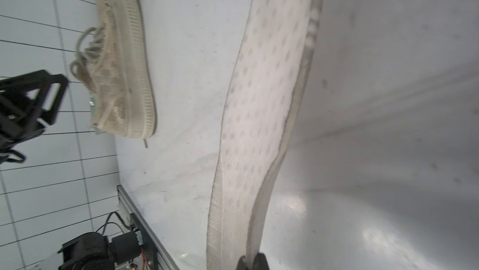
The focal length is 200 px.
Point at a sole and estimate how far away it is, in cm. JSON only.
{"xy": [140, 104], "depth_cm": 33.6}
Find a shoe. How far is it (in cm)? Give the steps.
Position in the image: (108, 66)
Edges: (70, 65), (145, 54)
Size in pixels = √((145 - 70)² + (65 - 54)²) = 76 px
True size ≈ 12.1 cm
Distance = focal length × true size / size in pixels = 200 × 12.1 / 76 = 31.8 cm
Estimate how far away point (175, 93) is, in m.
0.28
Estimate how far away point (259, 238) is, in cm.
8.7
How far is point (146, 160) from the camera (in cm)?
41.7
